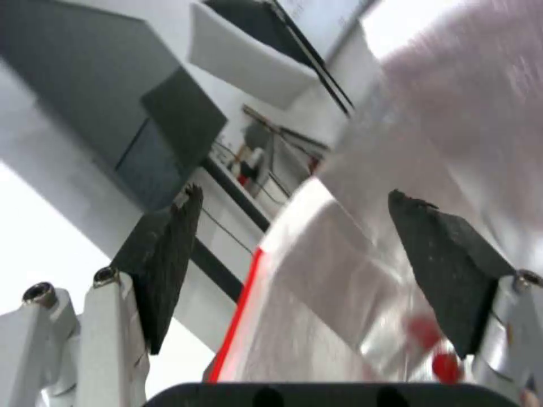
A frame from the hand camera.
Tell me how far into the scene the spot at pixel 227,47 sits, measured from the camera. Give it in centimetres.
146.9
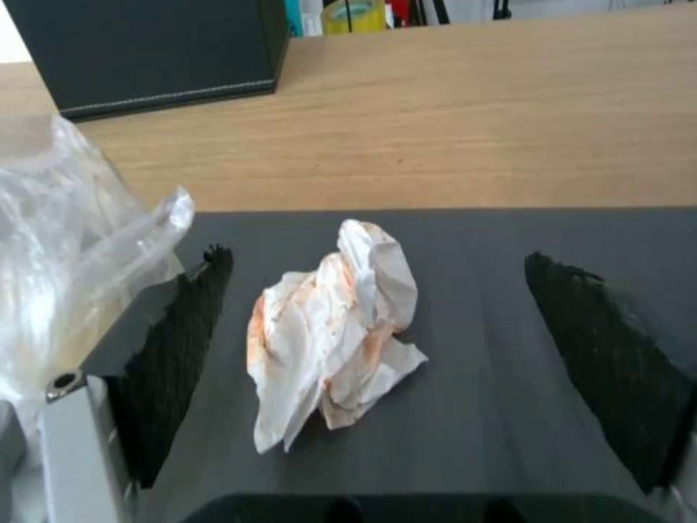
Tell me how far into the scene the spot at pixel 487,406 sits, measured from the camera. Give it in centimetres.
13.3
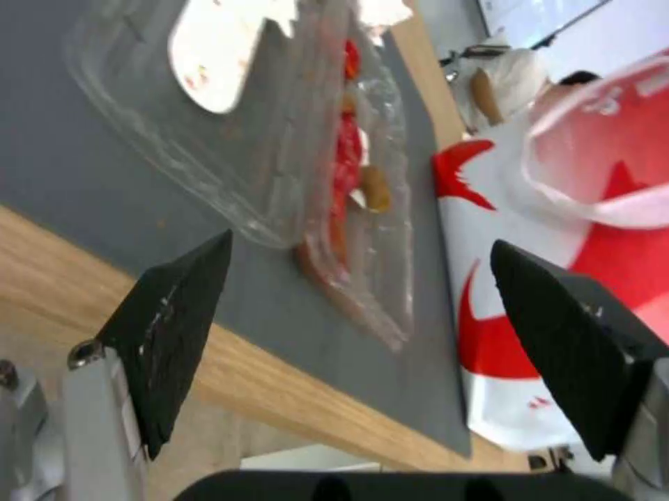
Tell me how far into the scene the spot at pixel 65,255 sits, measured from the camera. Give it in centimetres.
10.2
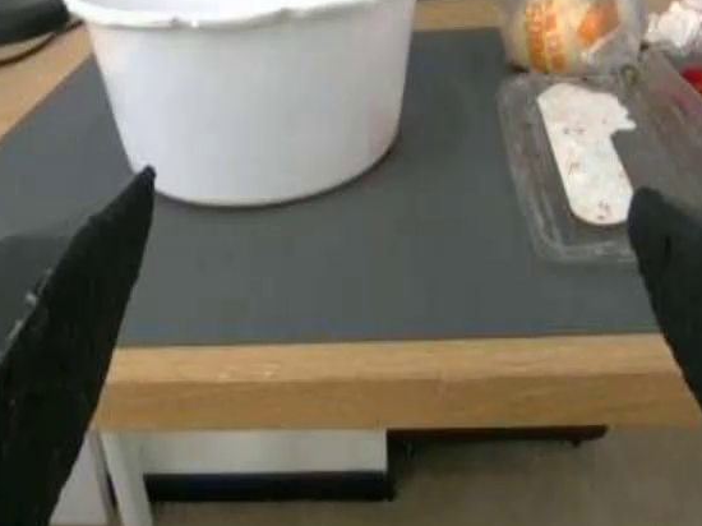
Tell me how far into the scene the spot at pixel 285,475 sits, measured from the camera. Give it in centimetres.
124.9
